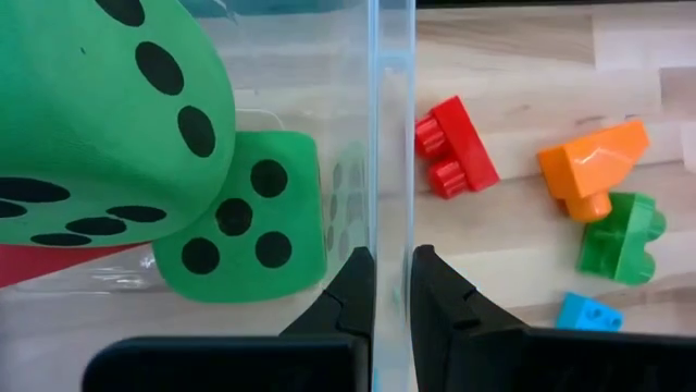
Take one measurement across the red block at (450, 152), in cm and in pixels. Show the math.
Physical span ≈ 5.8 cm
Endpoints: (430, 111), (468, 189)
Span in pixels = sqrt((468 - 430)^2 + (189 - 111)^2) = 87 px
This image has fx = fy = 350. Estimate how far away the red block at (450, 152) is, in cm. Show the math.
Distance from the camera = focal length * physical span / span in pixels = 350 * 5.8 / 87 = 23.3 cm
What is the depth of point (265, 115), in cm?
24.7
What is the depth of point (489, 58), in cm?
26.4
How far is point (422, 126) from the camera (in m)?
0.234
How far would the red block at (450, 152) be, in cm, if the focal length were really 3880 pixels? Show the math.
Distance from the camera = focal length * physical span / span in pixels = 3880 * 5.8 / 87 = 258.7 cm
